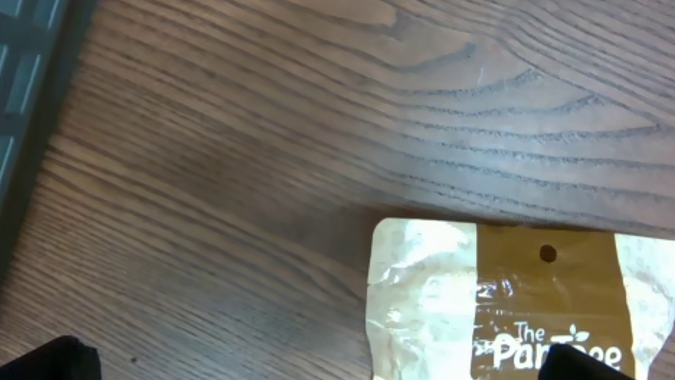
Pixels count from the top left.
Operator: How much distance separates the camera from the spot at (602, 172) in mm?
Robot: 229 mm.
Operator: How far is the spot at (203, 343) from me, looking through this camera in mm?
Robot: 243 mm.
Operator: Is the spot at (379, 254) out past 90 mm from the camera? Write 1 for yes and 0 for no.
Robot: 1
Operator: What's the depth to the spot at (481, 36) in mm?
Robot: 224 mm.
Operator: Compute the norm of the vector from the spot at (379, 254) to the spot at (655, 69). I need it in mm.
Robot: 154 mm.
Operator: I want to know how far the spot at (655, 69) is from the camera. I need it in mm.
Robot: 224 mm.
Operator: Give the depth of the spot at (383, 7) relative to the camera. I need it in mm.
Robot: 224 mm.
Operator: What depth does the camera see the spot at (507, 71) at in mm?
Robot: 225 mm.
